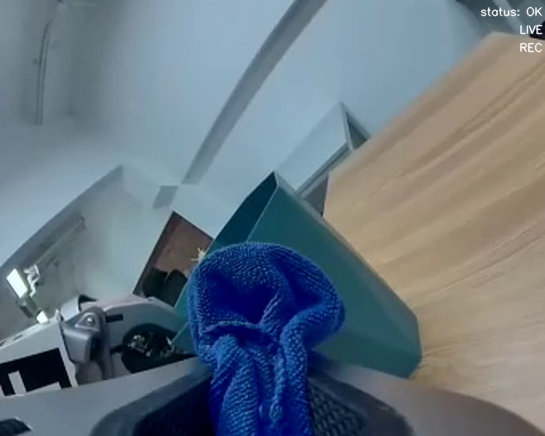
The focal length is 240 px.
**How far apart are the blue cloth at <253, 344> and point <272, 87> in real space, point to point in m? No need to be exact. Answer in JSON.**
{"value_m": 2.2}

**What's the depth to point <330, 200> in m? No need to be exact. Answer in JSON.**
{"value_m": 0.9}

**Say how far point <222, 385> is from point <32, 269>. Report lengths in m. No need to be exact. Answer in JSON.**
{"value_m": 4.5}

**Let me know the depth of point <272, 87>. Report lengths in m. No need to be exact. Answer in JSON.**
{"value_m": 2.0}

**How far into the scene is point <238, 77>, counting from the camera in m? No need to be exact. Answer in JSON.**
{"value_m": 1.9}

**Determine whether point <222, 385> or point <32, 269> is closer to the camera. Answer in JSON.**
{"value": "point <222, 385>"}

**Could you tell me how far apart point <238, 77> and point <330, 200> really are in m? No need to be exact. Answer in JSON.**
{"value_m": 1.6}

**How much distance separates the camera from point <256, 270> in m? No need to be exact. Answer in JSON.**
{"value_m": 0.1}

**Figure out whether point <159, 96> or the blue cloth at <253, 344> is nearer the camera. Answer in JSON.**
{"value": "blue cloth at <253, 344>"}

